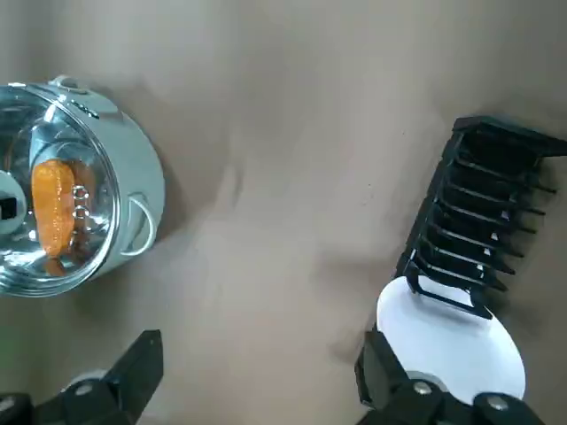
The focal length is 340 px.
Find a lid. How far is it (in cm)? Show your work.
Pixel: (58, 181)
Opposite edges: (59, 97), (59, 292)
Size in pixels = 292 - 97 = 195 px
Actual size ≈ 22.5 cm
Distance from the camera = focal length × actual size / size in pixels = 340 × 22.5 / 195 = 39.2 cm
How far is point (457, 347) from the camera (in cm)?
43.6
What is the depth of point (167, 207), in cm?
51.3
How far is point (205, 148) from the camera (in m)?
0.49
